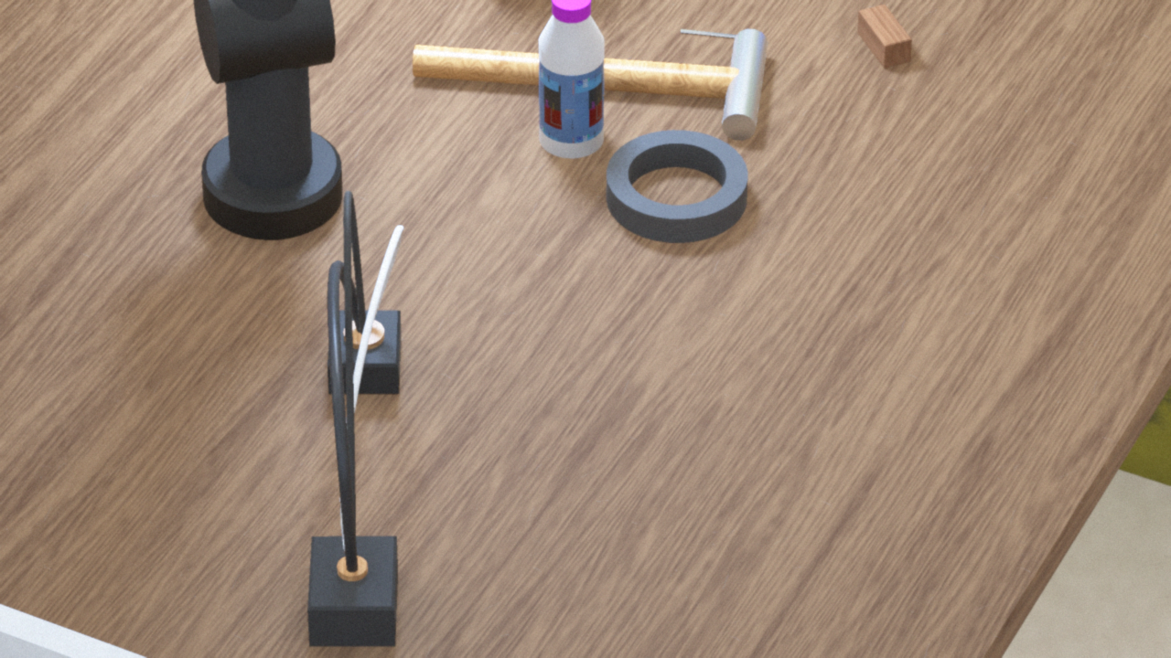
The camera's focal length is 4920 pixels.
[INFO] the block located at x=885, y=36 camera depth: 3.92 m
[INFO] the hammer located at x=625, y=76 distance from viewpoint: 3.89 m
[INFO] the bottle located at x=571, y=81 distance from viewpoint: 3.79 m
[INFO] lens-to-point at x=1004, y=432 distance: 3.60 m
